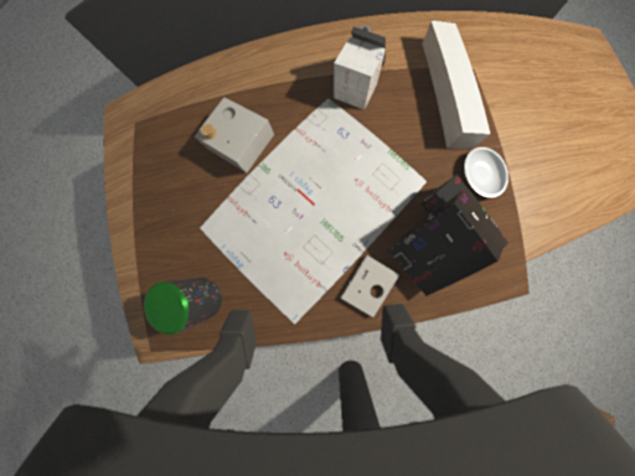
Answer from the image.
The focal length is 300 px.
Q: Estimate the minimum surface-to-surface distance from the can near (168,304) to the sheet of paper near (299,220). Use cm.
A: approx. 4.3 cm
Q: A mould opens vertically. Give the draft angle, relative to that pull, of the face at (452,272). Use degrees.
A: approx. 36°
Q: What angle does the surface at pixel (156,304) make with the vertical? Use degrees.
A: approx. 90°
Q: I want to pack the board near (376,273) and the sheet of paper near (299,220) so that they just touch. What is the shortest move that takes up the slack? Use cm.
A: approx. 0.7 cm
